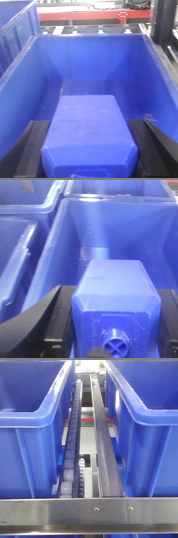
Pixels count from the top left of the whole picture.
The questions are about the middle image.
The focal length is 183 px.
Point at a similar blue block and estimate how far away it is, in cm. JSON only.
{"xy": [115, 287], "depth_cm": 9.3}
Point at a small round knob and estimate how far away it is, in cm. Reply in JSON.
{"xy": [115, 344], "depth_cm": 8.2}
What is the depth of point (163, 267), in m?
0.578
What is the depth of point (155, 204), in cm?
54.3
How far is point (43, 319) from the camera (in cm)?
8.1
